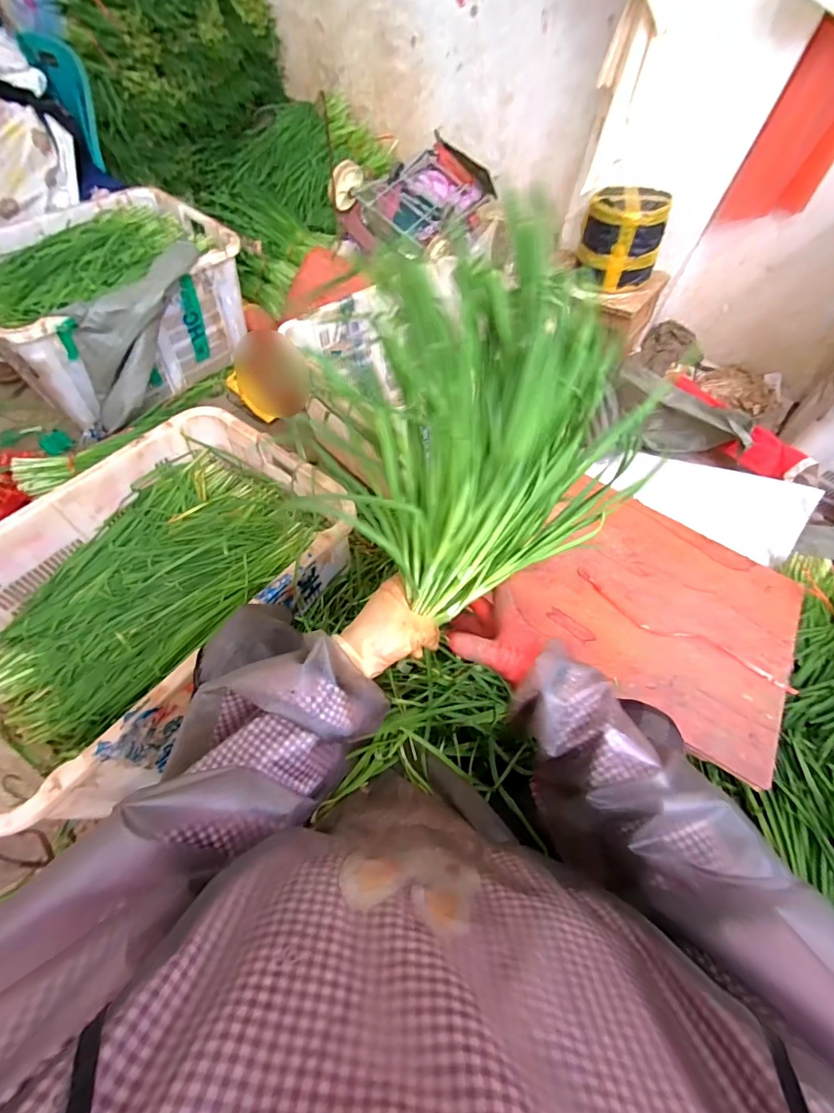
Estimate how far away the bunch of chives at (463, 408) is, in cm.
47.6
